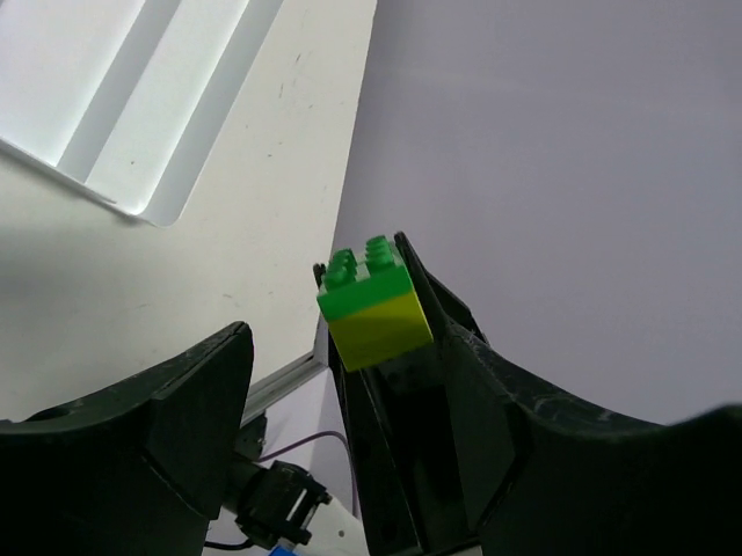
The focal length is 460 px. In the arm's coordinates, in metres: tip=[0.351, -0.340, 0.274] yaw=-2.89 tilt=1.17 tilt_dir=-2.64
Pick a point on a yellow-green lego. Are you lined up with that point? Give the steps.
Yellow-green lego: pixel (369, 304)
Spot straight below the gripper: (345, 333)
Error right in the picture ≈ 0.008 m
Error up in the picture ≈ 0.007 m
Picture right, in the arm's axes = (cos(yaw), sin(yaw)) = (cos(-2.89), sin(-2.89)) = (-0.969, -0.249)
Picture up, in the arm's axes = (-sin(yaw), cos(yaw)) = (0.249, -0.969)
Move = error right × picture right + error up × picture up = 0.008 × (-0.969, -0.249) + 0.007 × (0.249, -0.969) = (-0.006, -0.009) m
Target = tip + move = (0.351, -0.340) + (-0.006, -0.009) = (0.345, -0.349) m
Length of the move = √((-0.006)² + (-0.009)²) = 0.011 m
Lined up (within 0.02 m)? 0.011 < 0.02, so yes
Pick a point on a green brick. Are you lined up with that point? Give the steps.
Green brick: pixel (356, 283)
Spot straight below the gripper: (345, 333)
Error right in the picture ≈ 0.009 m
Error up in the picture ≈ 0.014 m
Picture right, in the arm's axes = (cos(yaw), sin(yaw)) = (cos(-2.89), sin(-2.89)) = (-0.969, -0.249)
Picture up, in the arm's axes = (-sin(yaw), cos(yaw)) = (0.249, -0.969)
Move = error right × picture right + error up × picture up = 0.009 × (-0.969, -0.249) + 0.014 × (0.249, -0.969) = (-0.005, -0.016) m
Target = tip + move = (0.351, -0.340) + (-0.005, -0.016) = (0.346, -0.356) m
Length of the move = √((-0.005)² + (-0.016)²) = 0.017 m
Lined up (within 0.02 m)? 0.017 < 0.02, so yes
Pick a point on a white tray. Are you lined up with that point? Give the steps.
White tray: pixel (119, 89)
Spot straight below the gripper: (345, 333)
Error right in the picture ≈ 0.130 m (measured parallel to the ground, though from here the point appears left of the landing spot)
Error up in the picture ≈ 0.022 m
Picture right, in the arm's axes = (cos(yaw), sin(yaw)) = (cos(-2.89), sin(-2.89)) = (-0.969, -0.249)
Picture up, in the arm's axes = (-sin(yaw), cos(yaw)) = (0.249, -0.969)
Move = error right × picture right + error up × picture up = 0.130 × (-0.969, -0.249) + 0.022 × (0.249, -0.969) = (-0.120, -0.054) m
Target = tip + move = (0.351, -0.340) + (-0.120, -0.054) = (0.231, -0.394) m
Length of the move = √((-0.120)² + (-0.054)²) = 0.132 m
Lined up (within 0.02 m)? 0.132 ≥ 0.02, so no
